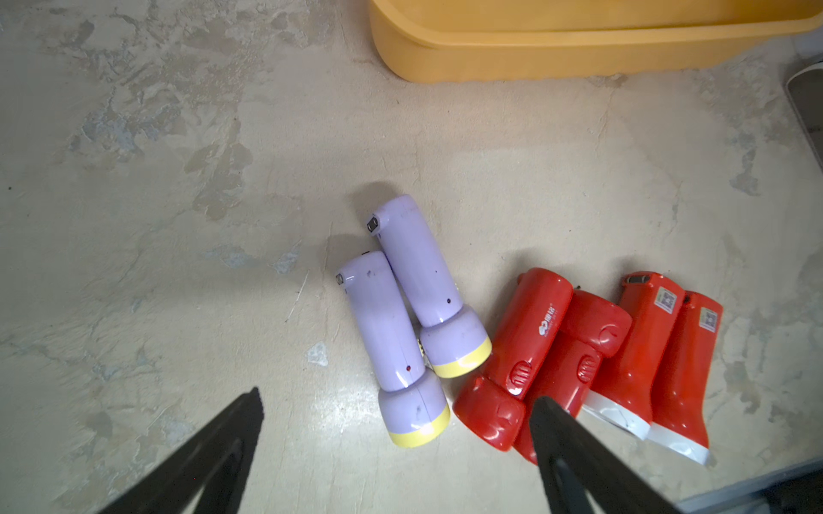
Question: How far ahead along the tool axis is the yellow tray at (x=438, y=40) from the TCP? Tell me briefly.
Answer: 131mm along the approach axis.

Question: how far forward along the gripper's pointing direction is the lilac flashlight at (x=455, y=341) relative to the finger tips
Tell me briefly.
Answer: 81mm along the approach axis.

Question: Does reaching the yellow tray mean moving the hand left or right? Tell me briefly.
Answer: Right.

